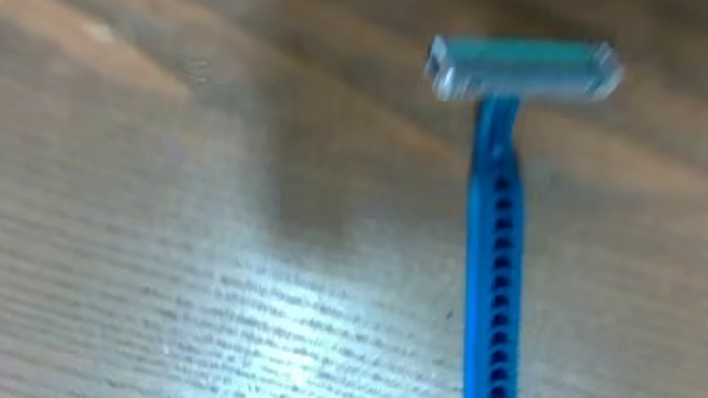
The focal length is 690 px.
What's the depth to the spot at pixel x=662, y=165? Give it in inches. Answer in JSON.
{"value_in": 6.0}
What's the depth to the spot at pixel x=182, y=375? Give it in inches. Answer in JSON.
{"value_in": 6.8}
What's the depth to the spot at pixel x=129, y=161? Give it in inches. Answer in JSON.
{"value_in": 6.6}
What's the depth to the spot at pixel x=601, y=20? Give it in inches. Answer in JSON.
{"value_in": 5.9}
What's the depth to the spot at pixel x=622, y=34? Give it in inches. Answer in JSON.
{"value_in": 5.9}
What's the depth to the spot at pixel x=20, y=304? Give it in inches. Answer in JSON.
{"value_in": 6.9}
